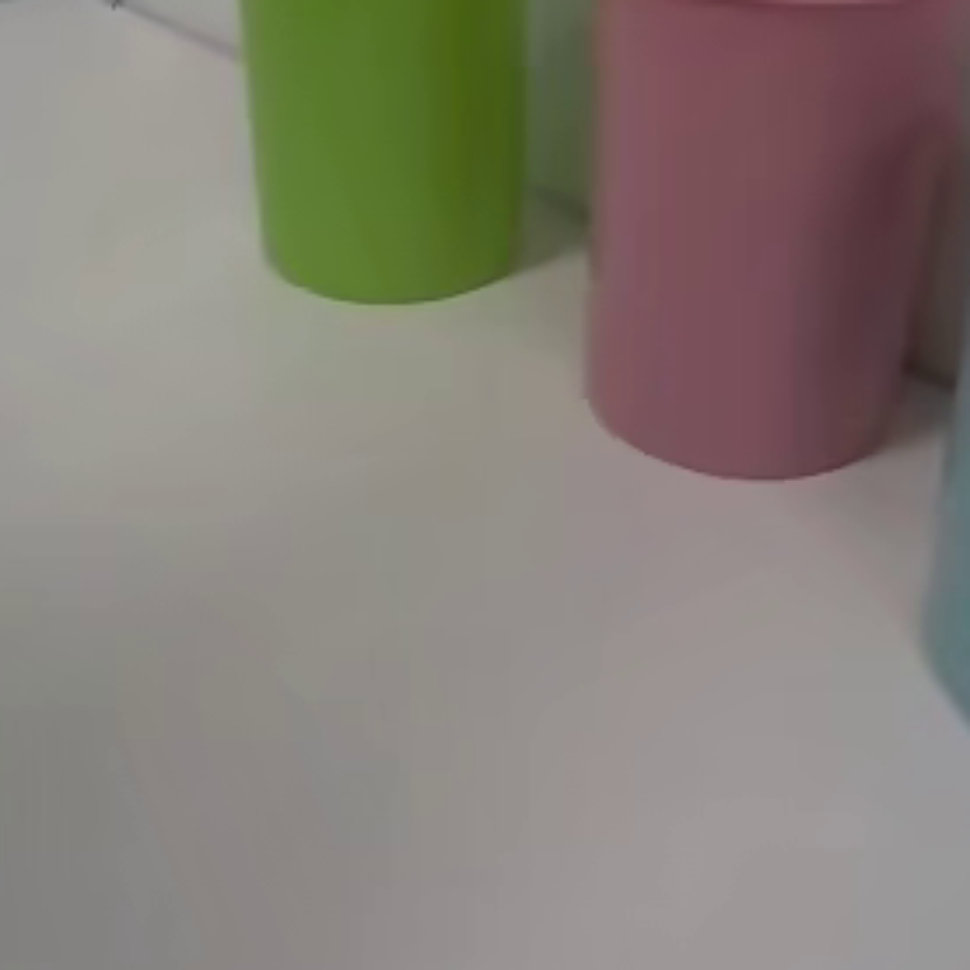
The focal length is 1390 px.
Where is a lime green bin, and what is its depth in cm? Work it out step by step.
Pixel: (383, 22)
Edges: (246, 68), (523, 68)
Span in the image = 523 - 246 = 277 px
Real span: about 14.5 cm
Distance from the camera = focal length * real span / span in the image = 1390 * 14.5 / 277 = 72.8 cm
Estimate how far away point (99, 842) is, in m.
0.43
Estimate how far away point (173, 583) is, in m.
0.55
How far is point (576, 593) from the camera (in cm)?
54.2
